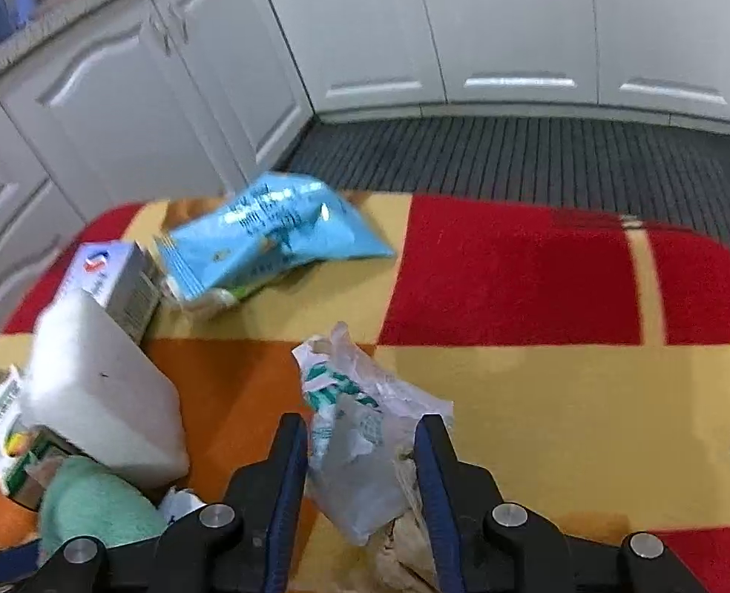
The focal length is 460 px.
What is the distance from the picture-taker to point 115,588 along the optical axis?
6.1 centimetres

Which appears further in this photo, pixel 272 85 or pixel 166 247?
pixel 272 85

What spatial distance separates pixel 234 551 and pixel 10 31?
1.17 m

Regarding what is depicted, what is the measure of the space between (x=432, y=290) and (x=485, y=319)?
33mm

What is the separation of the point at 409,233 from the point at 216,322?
0.12m

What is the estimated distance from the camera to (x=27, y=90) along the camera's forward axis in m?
0.57

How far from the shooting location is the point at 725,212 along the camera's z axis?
2.699 feet

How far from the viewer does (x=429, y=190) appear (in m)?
1.12

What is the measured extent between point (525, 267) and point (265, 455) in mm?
158

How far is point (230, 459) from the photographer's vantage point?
19.8 cm

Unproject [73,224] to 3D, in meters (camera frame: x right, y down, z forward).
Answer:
(-0.532, -0.136, 0.710)

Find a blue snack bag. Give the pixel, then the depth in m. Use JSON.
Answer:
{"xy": [273, 231], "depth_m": 0.221}

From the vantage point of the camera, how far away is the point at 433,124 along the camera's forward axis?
4.337ft

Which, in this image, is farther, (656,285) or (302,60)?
(302,60)

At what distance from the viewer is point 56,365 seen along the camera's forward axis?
14.2 centimetres

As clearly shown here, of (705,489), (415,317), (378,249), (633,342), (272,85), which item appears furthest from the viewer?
(272,85)

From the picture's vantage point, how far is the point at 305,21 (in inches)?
47.01

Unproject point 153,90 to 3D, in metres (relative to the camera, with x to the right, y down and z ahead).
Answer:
(-0.450, -0.449, 0.843)
